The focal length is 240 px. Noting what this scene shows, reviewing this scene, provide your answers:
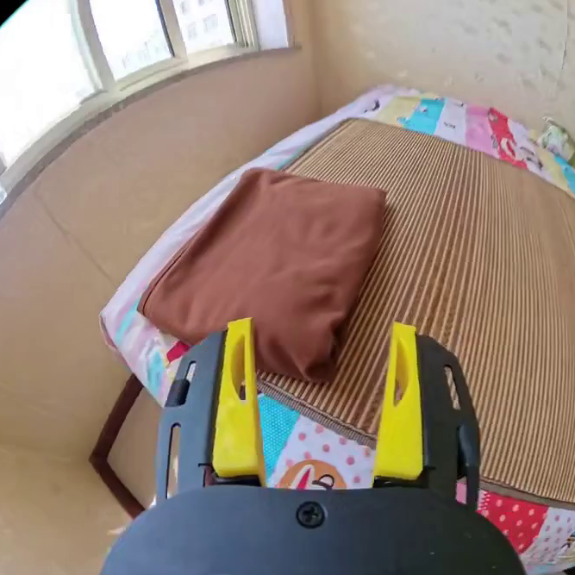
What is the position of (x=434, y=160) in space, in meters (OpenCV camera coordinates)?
(0.418, -0.401, 0.600)

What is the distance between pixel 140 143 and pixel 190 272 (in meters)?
0.904

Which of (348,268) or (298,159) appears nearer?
(348,268)

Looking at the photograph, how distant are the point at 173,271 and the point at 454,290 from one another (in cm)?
47.4

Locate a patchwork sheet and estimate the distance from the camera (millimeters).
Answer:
(319,442), 255 millimeters

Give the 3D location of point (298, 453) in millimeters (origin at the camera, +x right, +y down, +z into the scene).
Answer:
(8, 200, 252)

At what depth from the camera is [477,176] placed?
1.780 ft

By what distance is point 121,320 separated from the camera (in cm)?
40.9

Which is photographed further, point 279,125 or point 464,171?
point 279,125

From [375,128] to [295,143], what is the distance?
0.330 metres

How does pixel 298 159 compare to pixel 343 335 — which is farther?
pixel 298 159

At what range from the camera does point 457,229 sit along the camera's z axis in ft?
1.398

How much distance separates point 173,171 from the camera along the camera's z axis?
3.477 feet

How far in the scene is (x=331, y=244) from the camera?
1.128 ft

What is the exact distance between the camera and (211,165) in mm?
1219

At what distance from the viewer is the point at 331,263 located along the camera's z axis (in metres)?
0.325

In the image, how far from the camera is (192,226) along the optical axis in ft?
1.698

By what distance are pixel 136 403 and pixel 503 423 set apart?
5.021 ft
